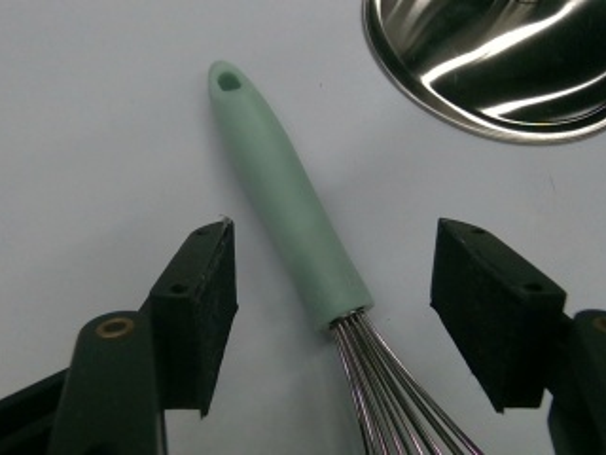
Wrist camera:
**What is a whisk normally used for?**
Beating or mixing ingredients

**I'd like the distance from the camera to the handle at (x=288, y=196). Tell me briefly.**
Depth: 14.9 centimetres.

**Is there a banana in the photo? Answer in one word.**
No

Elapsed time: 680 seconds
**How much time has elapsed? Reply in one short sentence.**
The elapsed time is 680 seconds.

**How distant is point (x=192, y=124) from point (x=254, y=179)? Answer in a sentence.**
It's about 5.1 centimetres.

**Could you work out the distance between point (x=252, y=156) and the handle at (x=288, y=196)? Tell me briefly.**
2.3 centimetres

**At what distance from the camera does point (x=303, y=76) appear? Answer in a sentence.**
Point (x=303, y=76) sits about 19.7 centimetres away.

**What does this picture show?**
A whisk with a pale green handle lies on a white surface between two black gripper jaws, with a shiny round metal object at the upper right.

